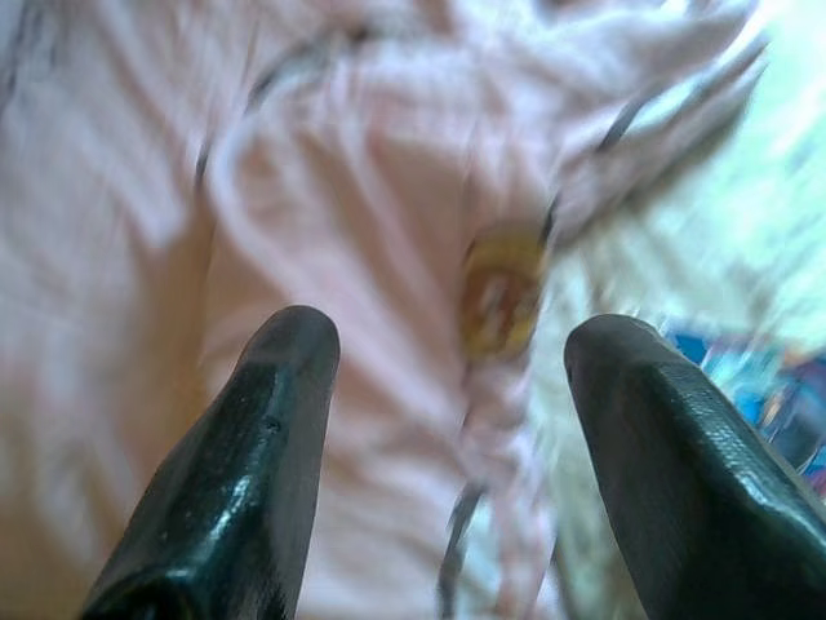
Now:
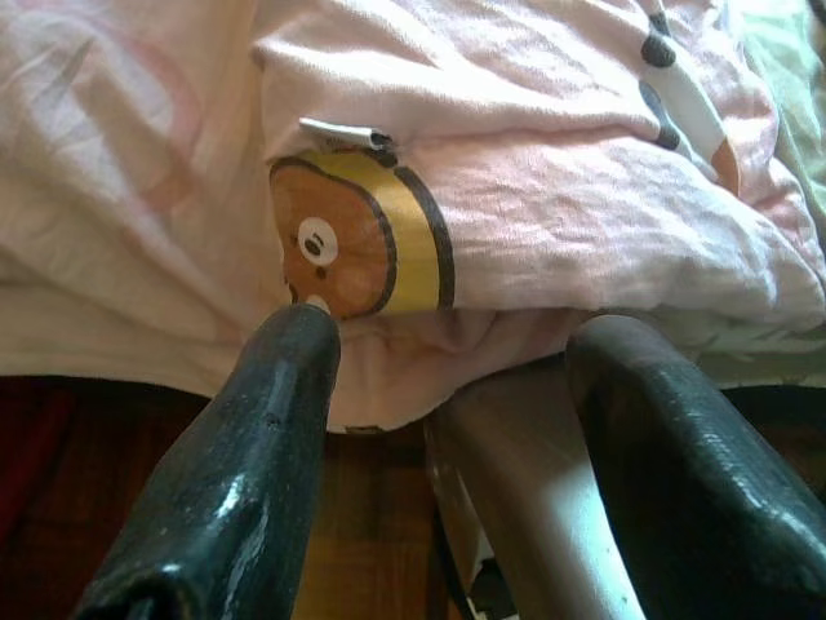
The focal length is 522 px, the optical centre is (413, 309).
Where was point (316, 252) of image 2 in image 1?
out of view
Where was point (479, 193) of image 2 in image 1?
out of view
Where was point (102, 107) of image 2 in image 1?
[97, 499]
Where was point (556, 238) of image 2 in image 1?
out of view
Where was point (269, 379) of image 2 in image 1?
on the gripper
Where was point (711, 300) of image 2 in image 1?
out of view
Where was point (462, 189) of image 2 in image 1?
out of view
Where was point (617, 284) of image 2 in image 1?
out of view
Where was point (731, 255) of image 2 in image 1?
out of view
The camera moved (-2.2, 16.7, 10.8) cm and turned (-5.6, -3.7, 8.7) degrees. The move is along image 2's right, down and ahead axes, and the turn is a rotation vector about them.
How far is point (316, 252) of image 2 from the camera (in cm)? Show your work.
Match in image 1: out of view, so can't triangulate
Estimated depth ≈ 14.8 cm
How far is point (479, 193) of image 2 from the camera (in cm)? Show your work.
Match in image 1: out of view, so can't triangulate
Estimated depth ≈ 14.0 cm
